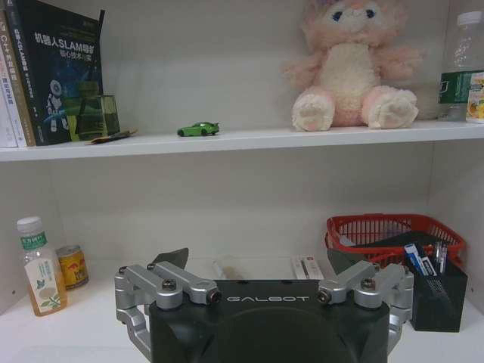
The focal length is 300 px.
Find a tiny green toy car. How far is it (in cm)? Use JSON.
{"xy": [202, 128], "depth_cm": 54.1}
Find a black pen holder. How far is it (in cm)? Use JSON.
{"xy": [439, 295], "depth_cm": 49.4}
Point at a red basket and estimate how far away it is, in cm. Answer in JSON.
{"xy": [367, 228], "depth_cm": 73.9}
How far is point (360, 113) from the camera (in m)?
0.536
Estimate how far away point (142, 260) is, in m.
0.814
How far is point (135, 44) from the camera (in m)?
0.676
